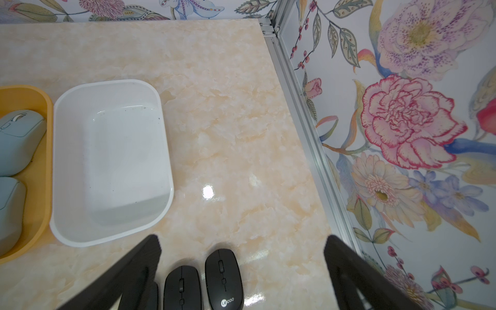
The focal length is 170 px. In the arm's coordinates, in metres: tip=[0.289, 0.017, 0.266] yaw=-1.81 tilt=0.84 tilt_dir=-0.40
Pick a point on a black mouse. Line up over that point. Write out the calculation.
Black mouse: at (223, 277)
Where the gripper would land: (219, 227)
Error right in the image: about 0.009 m
Error up in the image: about -0.070 m
Image right, in the arm's axes = (cos(yaw), sin(yaw)) = (cos(-1.81), sin(-1.81)) = (-0.237, -0.972)
Image up, in the arm's axes = (-sin(yaw), cos(yaw)) = (0.972, -0.237)
Move = error right * image right + error up * image up = 0.009 * (-0.237, -0.972) + (-0.070) * (0.972, -0.237) = (-0.070, 0.008) m
Target = tip + move = (0.289, 0.017) + (-0.070, 0.008) = (0.219, 0.025) m
Length of the move = sqrt((-0.070)^2 + 0.008^2) = 0.070 m
Already lined up (within 0.02 m)? 0.070 >= 0.02, so no
